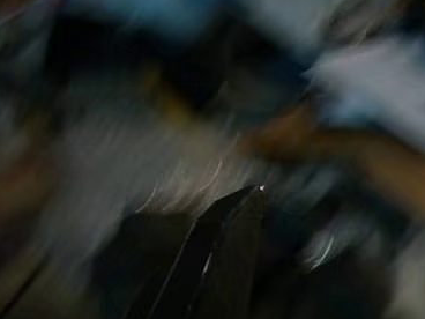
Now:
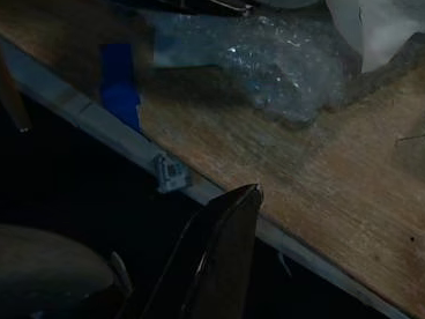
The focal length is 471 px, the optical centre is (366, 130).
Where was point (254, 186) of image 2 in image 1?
on the gripper
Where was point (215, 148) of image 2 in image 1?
out of view
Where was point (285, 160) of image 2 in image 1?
out of view
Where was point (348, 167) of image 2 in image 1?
out of view
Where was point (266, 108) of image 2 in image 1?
out of view
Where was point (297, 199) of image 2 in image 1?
out of view
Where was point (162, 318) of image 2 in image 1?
on the gripper
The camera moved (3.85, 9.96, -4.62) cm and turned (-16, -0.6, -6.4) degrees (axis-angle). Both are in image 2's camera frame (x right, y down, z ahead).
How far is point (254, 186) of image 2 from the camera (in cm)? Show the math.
In image 1: it moves with the camera, so can't triangulate
Estimated depth ~ 10.5 cm
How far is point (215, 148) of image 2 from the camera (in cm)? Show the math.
In image 1: out of view, so can't triangulate
Estimated depth ~ 23.9 cm
